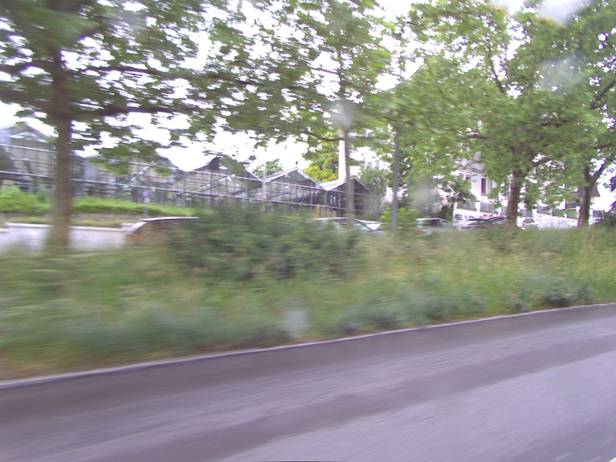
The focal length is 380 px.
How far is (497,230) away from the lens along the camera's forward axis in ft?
47.8

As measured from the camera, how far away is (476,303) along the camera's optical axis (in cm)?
764

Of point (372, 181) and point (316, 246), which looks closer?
point (316, 246)

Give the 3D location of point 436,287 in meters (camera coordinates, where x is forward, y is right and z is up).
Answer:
(8.00, 2.70, -1.13)

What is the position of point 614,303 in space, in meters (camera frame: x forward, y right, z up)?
(9.70, 7.76, -1.77)

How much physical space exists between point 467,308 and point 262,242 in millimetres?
4173

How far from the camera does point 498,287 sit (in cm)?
859

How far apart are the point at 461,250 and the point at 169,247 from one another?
25.2ft

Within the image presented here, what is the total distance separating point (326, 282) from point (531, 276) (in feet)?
17.3

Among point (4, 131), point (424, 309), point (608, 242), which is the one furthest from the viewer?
point (4, 131)

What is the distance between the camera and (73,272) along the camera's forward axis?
20.3 feet

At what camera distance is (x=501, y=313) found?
25.5 ft

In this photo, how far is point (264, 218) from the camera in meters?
6.69

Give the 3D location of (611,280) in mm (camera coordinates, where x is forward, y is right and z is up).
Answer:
(10992, 8694, -1367)

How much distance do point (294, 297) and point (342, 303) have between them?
887mm

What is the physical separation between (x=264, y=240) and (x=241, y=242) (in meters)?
0.46

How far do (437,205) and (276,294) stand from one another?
3276 cm

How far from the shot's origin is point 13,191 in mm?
20591

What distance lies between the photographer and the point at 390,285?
7440mm

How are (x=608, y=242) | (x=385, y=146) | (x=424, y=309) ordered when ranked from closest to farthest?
(x=424, y=309), (x=385, y=146), (x=608, y=242)

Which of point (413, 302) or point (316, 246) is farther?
point (316, 246)

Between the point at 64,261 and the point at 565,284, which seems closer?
the point at 64,261

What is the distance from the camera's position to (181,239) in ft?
24.8
